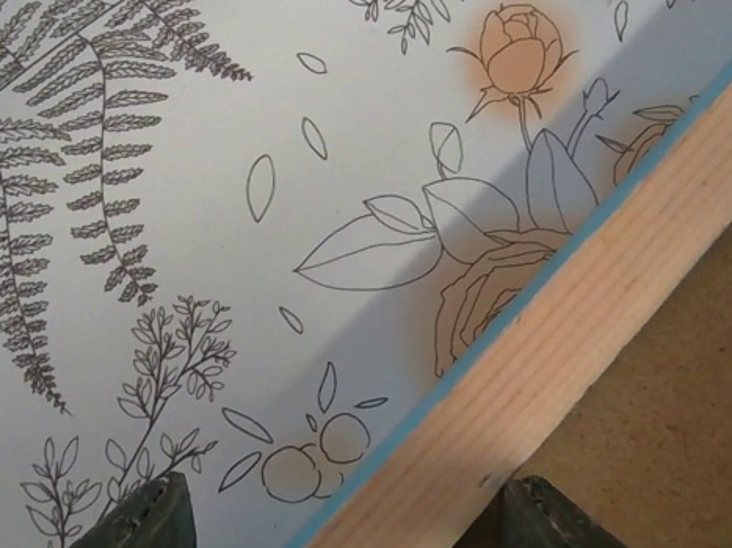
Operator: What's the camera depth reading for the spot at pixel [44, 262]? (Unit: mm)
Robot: about 116mm
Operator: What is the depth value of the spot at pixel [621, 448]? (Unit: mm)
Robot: about 110mm
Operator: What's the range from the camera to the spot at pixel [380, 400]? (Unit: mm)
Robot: about 114mm
